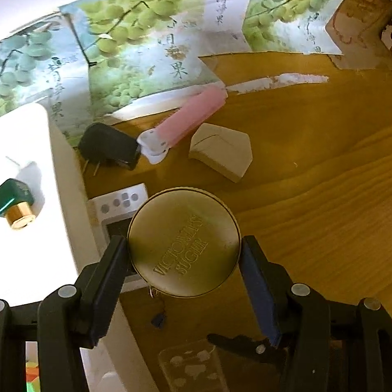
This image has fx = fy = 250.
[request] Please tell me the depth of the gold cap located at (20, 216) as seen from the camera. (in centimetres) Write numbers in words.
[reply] Twenty centimetres.
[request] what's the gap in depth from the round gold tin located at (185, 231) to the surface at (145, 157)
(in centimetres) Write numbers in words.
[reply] Fourteen centimetres.
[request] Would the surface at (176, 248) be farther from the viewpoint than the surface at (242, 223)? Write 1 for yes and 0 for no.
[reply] 0
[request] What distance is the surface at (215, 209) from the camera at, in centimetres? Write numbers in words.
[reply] Eleven centimetres.
